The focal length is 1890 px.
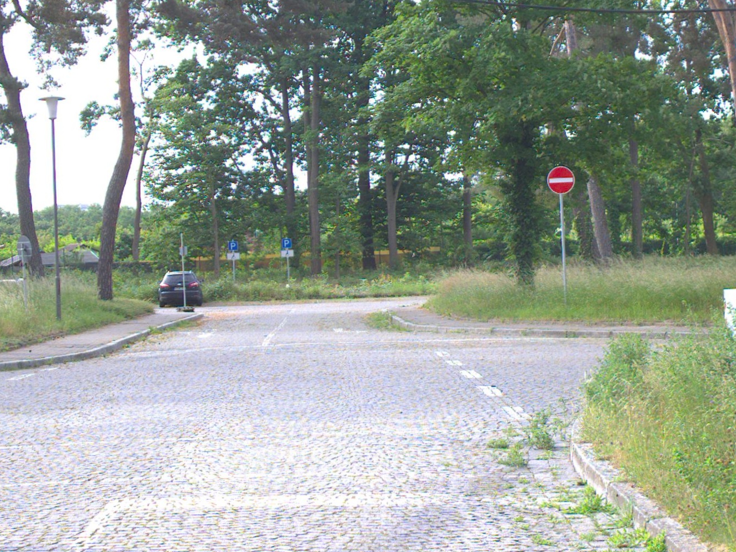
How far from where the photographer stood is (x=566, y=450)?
14.7 meters

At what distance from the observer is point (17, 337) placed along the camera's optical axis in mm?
37518

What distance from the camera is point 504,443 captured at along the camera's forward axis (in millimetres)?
15446

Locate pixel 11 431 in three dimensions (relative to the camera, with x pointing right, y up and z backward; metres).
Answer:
(-3.37, -1.46, -17.89)

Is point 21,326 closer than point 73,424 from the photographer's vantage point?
No

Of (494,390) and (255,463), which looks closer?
(255,463)

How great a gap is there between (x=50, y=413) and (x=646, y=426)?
8.55 metres

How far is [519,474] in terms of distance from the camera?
13499mm

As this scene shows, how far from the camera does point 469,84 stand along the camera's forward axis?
4591cm

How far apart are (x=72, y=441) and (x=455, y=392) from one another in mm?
5804

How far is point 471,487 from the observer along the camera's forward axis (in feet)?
41.9

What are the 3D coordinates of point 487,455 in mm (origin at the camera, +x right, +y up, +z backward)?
(927, -1390, -14727)

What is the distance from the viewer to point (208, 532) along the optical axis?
34.9 feet

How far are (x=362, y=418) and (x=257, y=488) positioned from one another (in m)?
5.35

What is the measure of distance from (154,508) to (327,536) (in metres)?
1.75

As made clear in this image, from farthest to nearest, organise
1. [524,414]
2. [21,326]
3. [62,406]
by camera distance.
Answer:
[21,326], [62,406], [524,414]

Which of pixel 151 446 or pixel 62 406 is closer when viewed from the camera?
pixel 151 446

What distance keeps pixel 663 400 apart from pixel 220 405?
777 cm

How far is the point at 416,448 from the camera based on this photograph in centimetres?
1503

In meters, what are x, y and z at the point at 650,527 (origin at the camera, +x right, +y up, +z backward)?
(1.58, -1.40, -10.60)

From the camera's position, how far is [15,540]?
10559 mm

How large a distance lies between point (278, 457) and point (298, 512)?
10.6 feet

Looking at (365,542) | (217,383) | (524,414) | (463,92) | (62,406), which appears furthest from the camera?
(463,92)
